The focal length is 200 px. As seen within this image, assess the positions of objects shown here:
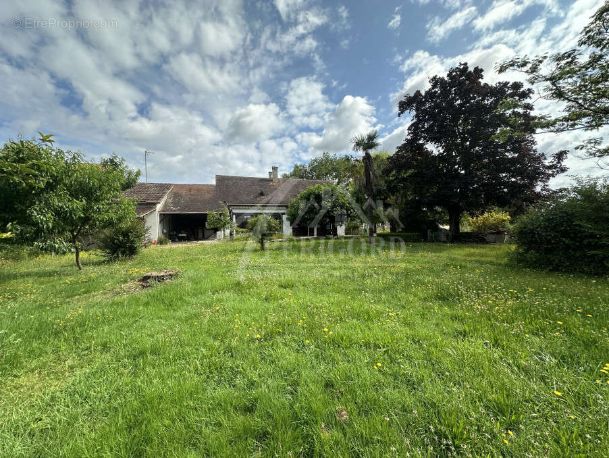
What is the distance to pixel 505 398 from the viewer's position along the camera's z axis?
66.0 inches

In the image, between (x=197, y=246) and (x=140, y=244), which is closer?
(x=140, y=244)

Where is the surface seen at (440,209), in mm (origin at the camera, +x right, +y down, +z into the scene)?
(12245, -1732, 18016)

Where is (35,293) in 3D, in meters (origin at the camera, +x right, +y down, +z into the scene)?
(-6.61, 1.58, 4.92)

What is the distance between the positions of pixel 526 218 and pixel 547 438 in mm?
8644

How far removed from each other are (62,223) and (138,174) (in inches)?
446

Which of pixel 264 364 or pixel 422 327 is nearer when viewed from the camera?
pixel 264 364

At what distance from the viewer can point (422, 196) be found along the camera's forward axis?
15.1 meters

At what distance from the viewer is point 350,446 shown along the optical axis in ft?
4.51

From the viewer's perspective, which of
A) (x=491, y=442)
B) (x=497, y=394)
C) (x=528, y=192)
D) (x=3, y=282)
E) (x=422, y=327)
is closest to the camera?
(x=491, y=442)

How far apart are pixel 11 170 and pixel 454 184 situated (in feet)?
58.2

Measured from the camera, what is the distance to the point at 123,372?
2236mm

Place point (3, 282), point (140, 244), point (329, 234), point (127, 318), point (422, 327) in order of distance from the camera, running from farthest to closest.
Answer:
point (329, 234), point (140, 244), point (3, 282), point (127, 318), point (422, 327)

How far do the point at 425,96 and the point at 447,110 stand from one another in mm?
2138

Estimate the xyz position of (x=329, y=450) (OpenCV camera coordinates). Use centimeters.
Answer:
(17, 148, 134)

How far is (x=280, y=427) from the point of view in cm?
154

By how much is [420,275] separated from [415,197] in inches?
457

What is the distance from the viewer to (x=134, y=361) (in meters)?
2.42

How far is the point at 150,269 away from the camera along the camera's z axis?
706 centimetres

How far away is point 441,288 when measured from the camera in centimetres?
458

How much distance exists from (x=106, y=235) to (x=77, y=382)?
31.4ft

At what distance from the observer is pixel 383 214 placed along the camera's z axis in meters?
20.1

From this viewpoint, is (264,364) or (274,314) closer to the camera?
(264,364)
